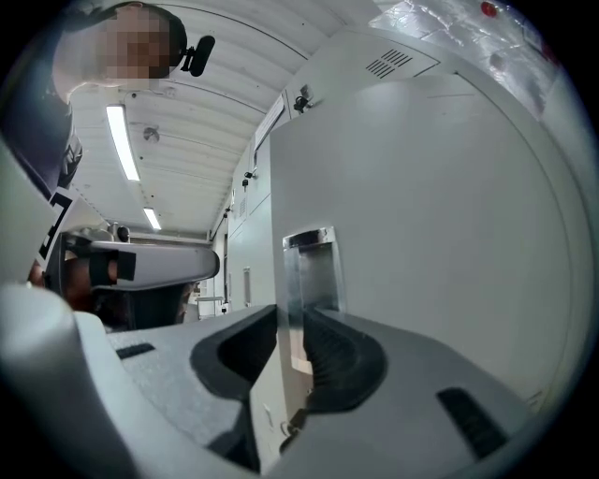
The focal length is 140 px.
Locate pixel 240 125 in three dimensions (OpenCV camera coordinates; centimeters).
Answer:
(-62.4, -133.6, 135.3)

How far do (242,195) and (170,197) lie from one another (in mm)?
2986

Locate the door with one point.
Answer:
(440,244)

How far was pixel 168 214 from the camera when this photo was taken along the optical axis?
287.4 centimetres

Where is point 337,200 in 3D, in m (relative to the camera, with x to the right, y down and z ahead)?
(0.037, -0.032, 0.113)

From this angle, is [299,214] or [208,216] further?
[208,216]

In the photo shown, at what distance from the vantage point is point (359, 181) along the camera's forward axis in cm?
10.6

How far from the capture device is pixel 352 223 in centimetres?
10.5

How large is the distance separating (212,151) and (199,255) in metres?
2.200

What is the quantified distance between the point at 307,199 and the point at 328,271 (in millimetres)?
66

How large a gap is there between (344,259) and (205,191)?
3.038 meters

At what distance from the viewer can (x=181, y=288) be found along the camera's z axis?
107mm

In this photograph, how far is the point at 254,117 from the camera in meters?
1.282

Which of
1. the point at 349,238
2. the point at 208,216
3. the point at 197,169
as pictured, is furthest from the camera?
the point at 208,216

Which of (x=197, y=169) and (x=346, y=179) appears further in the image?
(x=197, y=169)

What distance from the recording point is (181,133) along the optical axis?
1216 millimetres

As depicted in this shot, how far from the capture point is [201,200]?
104.67 inches

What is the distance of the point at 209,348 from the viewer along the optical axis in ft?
0.147
